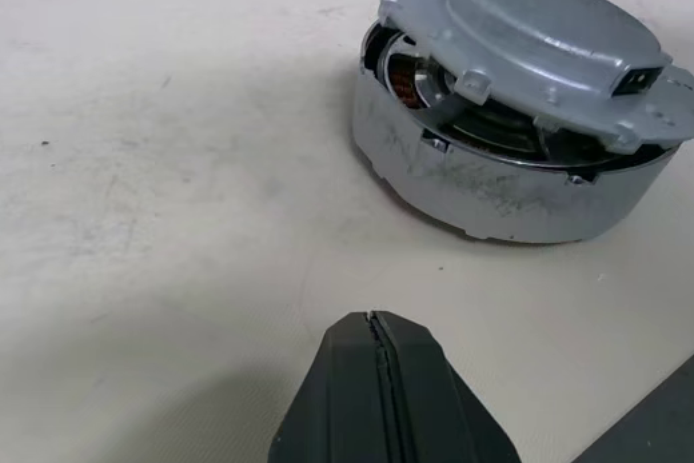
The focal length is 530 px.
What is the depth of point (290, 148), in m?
0.168
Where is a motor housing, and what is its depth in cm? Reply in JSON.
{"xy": [501, 191], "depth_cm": 13.6}
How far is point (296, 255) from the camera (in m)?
0.143
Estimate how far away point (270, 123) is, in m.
0.174
